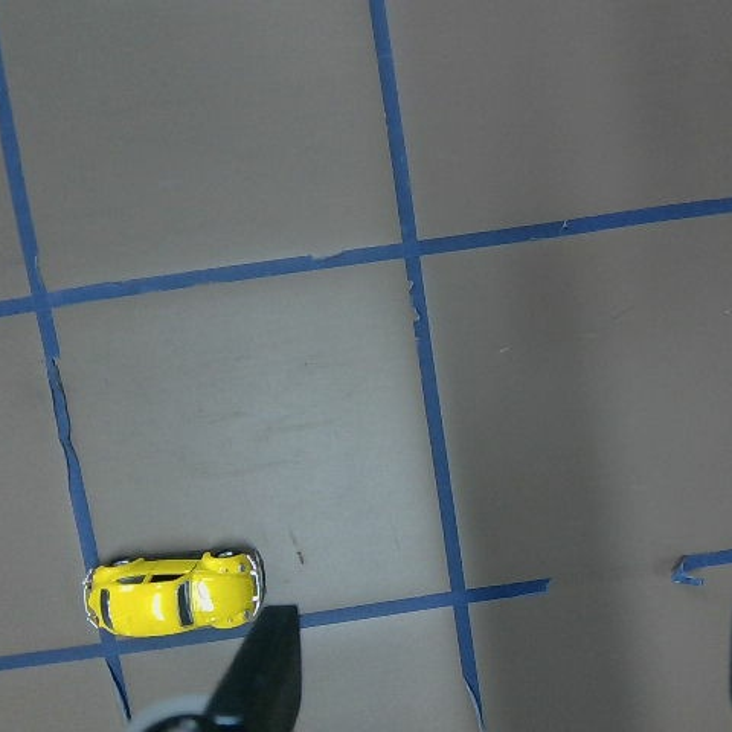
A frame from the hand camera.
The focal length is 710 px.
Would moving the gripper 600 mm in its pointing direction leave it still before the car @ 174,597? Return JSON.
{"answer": false}

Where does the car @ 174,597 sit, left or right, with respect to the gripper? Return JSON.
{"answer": "left"}

